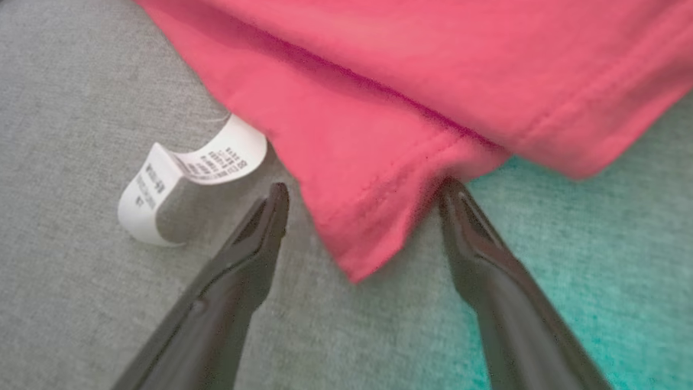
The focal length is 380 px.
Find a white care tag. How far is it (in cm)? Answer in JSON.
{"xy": [230, 157], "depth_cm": 11.8}
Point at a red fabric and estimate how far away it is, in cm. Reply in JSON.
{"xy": [444, 13], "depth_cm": 11.1}
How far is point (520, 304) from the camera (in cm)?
6.8
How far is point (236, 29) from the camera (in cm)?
13.9
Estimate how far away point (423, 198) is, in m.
0.098
